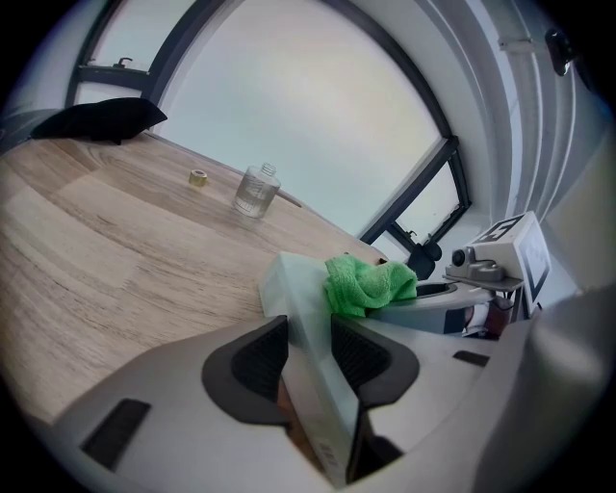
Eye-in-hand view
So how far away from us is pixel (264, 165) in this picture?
about 229 mm
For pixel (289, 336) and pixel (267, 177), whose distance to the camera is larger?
pixel (267, 177)
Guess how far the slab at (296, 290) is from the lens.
about 122 mm
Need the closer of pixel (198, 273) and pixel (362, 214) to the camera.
pixel (198, 273)
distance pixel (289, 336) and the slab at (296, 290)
about 40 mm
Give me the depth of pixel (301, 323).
about 107 mm
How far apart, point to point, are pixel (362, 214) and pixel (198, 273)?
about 1053 mm
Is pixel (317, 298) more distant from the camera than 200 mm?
no
